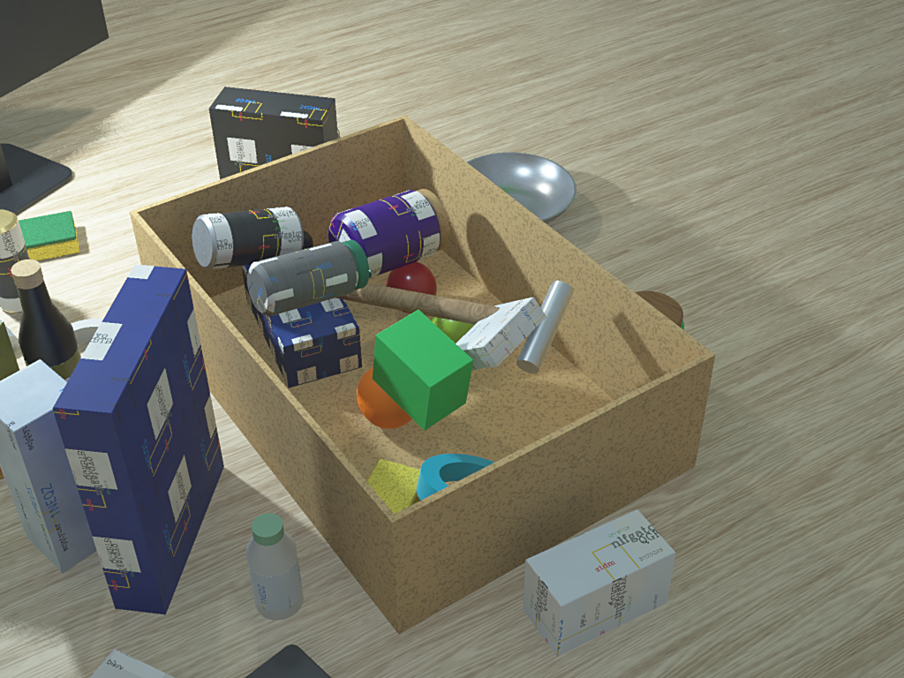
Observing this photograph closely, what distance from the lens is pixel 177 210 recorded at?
1488mm

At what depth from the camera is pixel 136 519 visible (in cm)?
111.6

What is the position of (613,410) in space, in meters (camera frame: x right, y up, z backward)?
(0.162, -0.072, -1.196)

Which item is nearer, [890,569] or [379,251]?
[890,569]

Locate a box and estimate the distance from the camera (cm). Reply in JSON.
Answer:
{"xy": [143, 437], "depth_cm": 110.5}

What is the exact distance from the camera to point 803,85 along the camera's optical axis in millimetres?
2025

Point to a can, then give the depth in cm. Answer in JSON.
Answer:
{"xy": [245, 237], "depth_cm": 143.1}

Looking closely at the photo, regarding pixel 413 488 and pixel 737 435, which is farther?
pixel 737 435

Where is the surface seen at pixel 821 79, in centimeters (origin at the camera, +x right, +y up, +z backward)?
(63.1, 44.4, -204.1)

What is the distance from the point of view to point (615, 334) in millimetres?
1382

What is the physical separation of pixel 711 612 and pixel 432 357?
391mm

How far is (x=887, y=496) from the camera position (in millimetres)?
1325

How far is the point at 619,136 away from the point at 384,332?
761 millimetres

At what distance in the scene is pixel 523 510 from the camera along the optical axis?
3.935ft

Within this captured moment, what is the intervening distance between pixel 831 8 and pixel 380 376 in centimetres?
137.5

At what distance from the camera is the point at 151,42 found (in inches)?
84.99

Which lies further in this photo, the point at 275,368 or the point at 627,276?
the point at 627,276

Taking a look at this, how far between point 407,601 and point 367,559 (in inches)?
2.27

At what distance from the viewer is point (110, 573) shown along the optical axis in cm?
117.8
